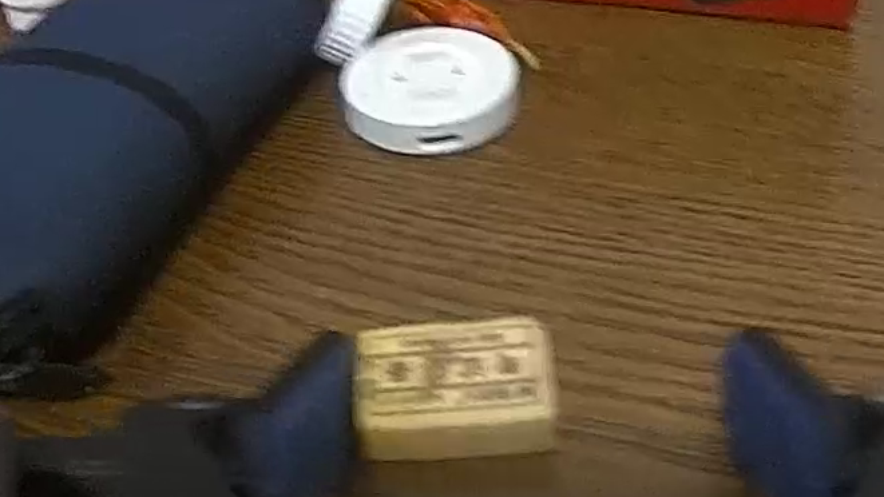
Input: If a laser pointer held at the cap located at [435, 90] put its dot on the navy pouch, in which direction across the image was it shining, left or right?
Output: Left
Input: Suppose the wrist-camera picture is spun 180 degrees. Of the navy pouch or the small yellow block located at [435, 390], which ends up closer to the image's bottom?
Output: The navy pouch
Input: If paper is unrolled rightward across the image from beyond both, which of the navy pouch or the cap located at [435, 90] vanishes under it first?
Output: The navy pouch
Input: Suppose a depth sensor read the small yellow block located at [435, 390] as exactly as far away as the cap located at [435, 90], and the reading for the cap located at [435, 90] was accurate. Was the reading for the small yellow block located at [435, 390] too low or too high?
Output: Too high
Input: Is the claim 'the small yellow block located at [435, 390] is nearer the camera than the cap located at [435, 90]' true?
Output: Yes
